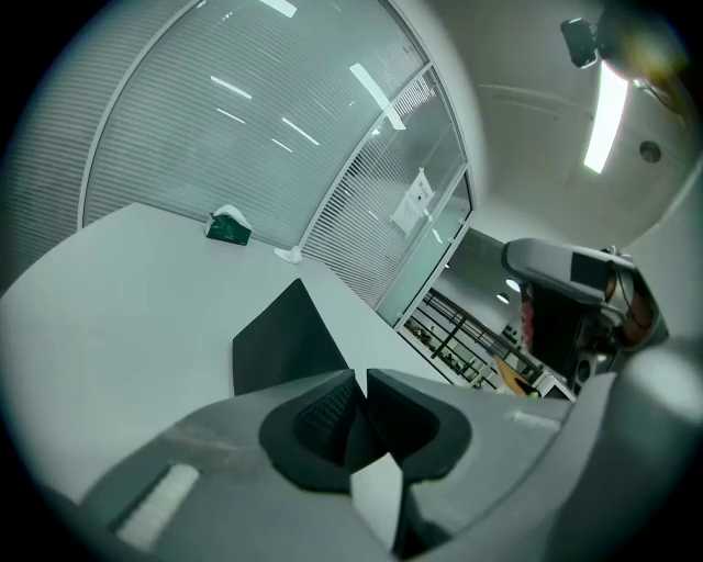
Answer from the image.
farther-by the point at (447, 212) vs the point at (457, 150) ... 0.5 meters
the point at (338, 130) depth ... 0.6 meters
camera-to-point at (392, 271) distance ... 1.5 meters
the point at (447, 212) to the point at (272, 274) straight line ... 1.8 meters
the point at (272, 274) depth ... 0.5 meters
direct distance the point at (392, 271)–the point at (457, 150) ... 1.3 meters
